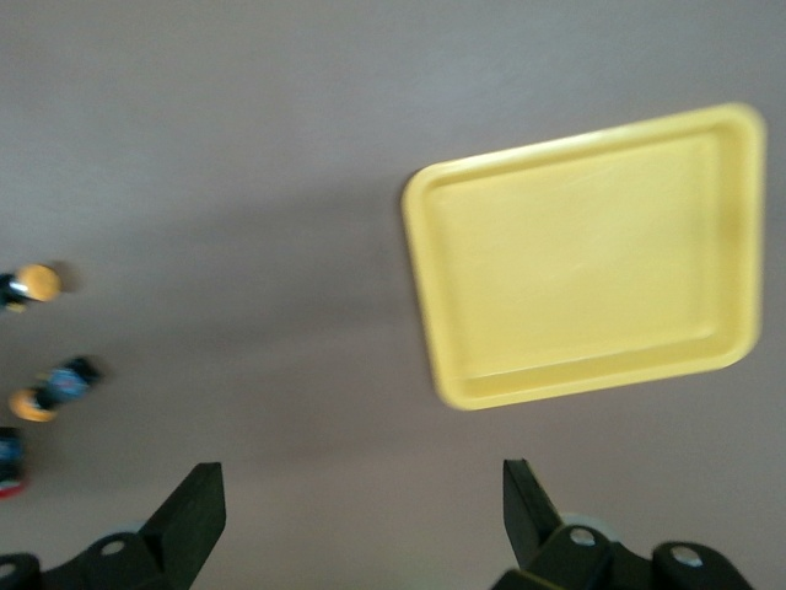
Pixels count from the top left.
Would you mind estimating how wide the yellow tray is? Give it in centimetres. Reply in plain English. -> Best guess: 33.7 cm.
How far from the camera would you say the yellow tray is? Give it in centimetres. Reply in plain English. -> 49.6 cm or so.
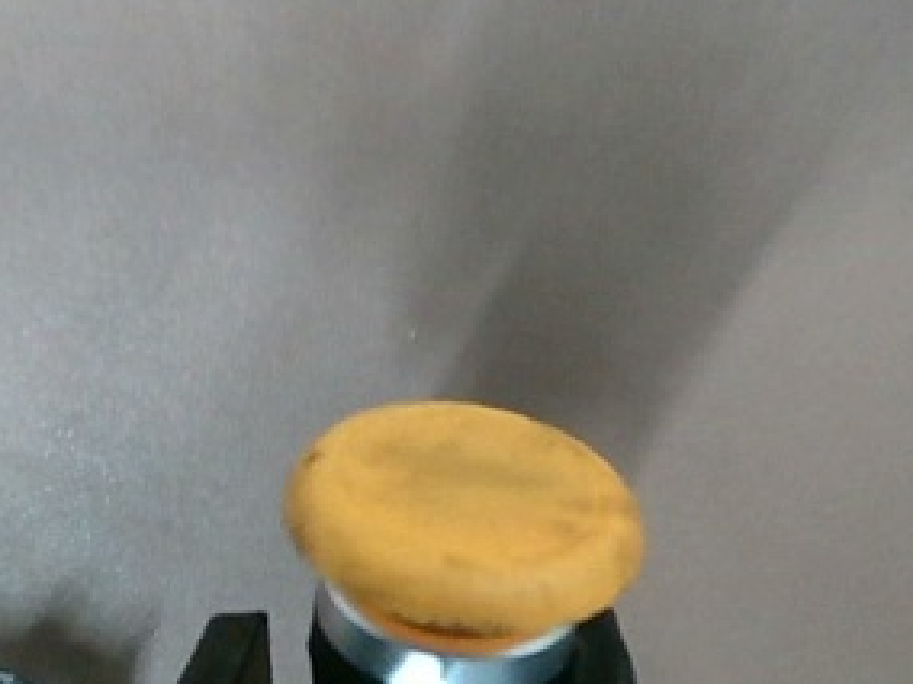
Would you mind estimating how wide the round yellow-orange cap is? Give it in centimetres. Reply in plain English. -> Best guess: 3.7 cm.
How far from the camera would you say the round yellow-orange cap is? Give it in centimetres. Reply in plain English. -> 12.9 cm or so.
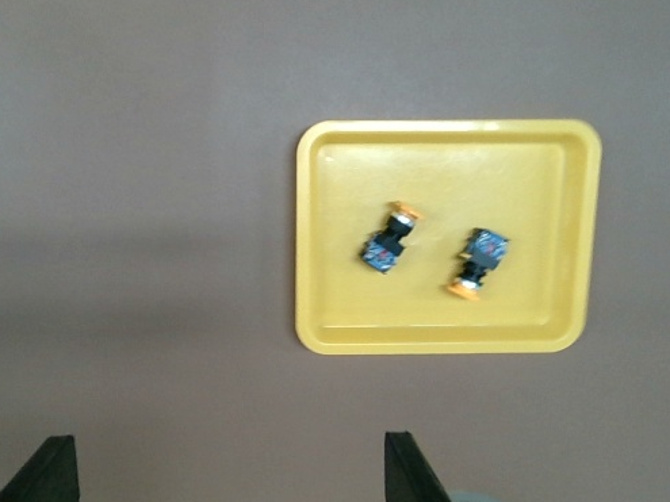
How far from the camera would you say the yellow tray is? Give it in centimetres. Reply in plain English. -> 60.1 cm or so.
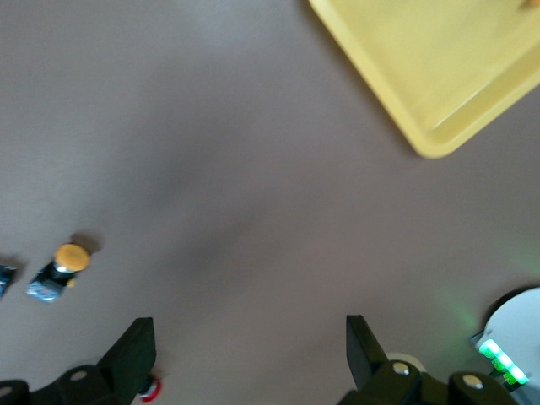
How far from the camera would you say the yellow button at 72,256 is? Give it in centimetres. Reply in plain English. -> 39.2 cm or so.
